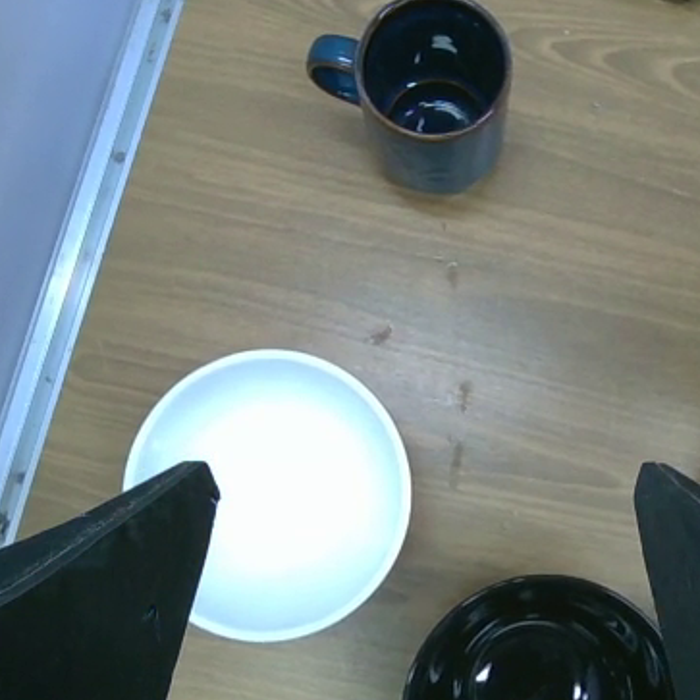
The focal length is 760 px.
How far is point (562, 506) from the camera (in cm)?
36.1
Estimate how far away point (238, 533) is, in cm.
33.1
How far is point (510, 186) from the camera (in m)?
0.38
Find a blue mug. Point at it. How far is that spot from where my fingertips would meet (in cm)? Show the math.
Where the fingertips would meet: at (422, 478), depth ~ 14.9 cm
Blue mug: at (425, 74), depth ~ 35.3 cm
Forward = object depth - fingertip depth = 35.3 - 14.9 = 20.4 cm
Right of the fingertips ~ -0.7 cm
Down from the fingertips ~ -16.4 cm
Total distance = sqrt(forward**2 + right**2 + down**2) = sqrt(20.4**2 + (-0.7)**2 + (-16.4)**2) = 26.2 cm
